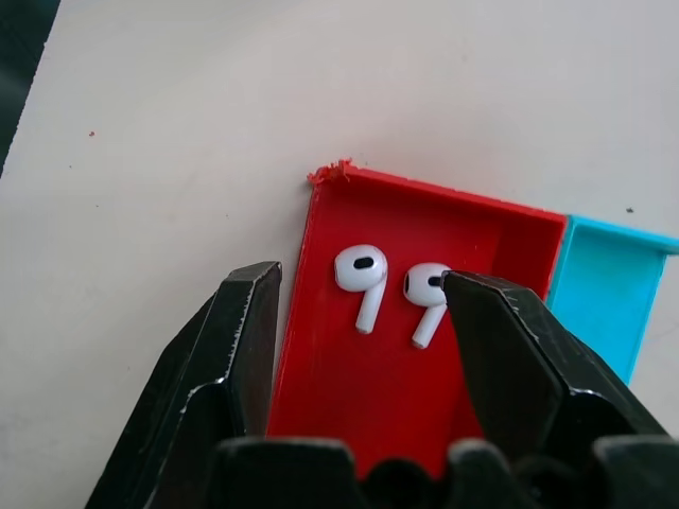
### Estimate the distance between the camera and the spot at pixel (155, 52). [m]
About 0.129 meters.

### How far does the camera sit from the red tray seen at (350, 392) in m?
About 0.147 meters.

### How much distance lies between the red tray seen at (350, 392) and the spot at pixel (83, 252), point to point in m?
About 0.100 meters.

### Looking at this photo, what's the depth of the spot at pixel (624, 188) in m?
About 0.155 meters.

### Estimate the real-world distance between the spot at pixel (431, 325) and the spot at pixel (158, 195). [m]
About 0.100 meters.

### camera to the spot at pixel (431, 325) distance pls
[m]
About 0.143 meters.

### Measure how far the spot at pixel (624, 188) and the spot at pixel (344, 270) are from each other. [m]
About 0.111 meters.

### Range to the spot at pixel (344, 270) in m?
About 0.133 meters.

